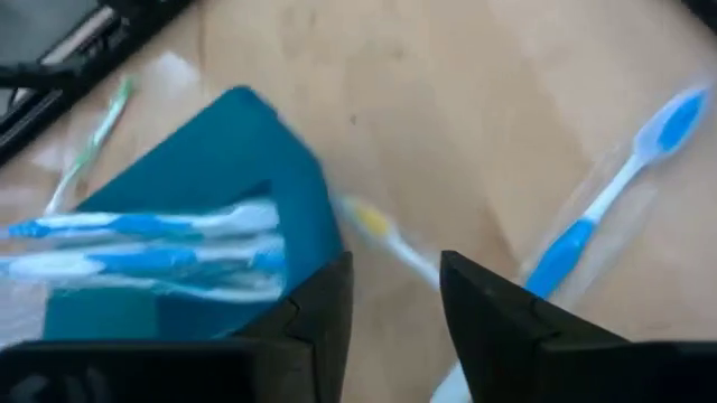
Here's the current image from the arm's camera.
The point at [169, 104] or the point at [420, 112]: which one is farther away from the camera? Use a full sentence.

Between the point at [169, 104] and the point at [420, 112], the object deeper in the scene is the point at [169, 104].

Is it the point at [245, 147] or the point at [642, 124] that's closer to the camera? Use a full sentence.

Between the point at [245, 147] and the point at [642, 124], the lens is nearest to the point at [642, 124].

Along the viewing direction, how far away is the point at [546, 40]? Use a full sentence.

The camera depth at the point at [546, 40] is 19.7 centimeters.

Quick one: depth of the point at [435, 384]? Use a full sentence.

The point at [435, 384] sits 16.8 centimeters from the camera.

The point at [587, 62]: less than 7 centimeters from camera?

no

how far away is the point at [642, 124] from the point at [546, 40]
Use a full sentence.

The point at [546, 40] and the point at [642, 124] are 6.9 centimeters apart.

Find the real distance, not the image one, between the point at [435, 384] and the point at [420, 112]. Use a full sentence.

The 3D distance between the point at [435, 384] and the point at [420, 112] comes to 14.9 centimeters.

